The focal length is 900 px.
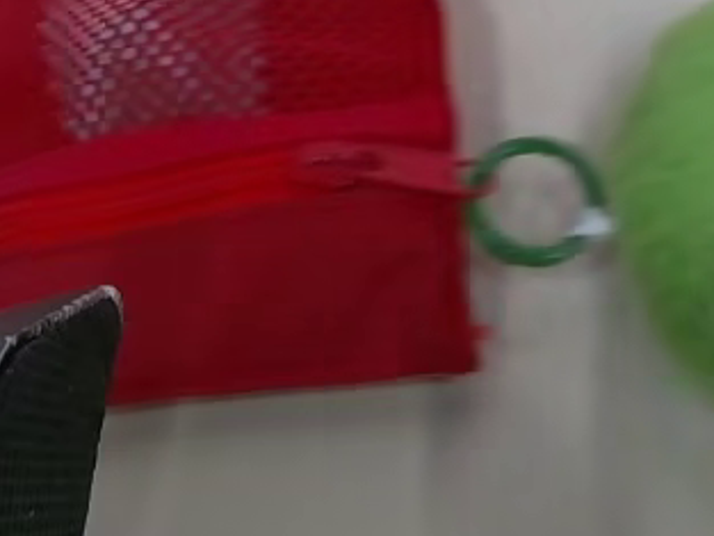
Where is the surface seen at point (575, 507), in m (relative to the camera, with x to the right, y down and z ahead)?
(0.031, 0.034, 0.128)

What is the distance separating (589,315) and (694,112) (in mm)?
36

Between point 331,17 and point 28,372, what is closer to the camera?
point 28,372

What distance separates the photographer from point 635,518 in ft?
0.404

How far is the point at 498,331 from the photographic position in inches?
5.80

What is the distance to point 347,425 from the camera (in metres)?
0.147

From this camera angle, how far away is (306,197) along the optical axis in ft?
0.523

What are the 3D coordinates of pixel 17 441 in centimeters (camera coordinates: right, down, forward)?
(-2.8, 1.4, 7.1)

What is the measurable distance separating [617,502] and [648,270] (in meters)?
0.036

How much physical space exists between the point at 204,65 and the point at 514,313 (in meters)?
0.082

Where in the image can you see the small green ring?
[534,199]

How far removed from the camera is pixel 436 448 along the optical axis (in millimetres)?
141

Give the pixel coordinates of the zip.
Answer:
[7, 240]

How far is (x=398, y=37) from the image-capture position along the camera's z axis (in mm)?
181

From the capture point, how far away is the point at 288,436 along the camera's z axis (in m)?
0.149

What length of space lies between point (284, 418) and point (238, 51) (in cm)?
7.6

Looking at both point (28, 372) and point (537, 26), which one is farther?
point (537, 26)

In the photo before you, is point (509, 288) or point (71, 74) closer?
point (509, 288)

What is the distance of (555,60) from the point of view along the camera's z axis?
17.3 cm
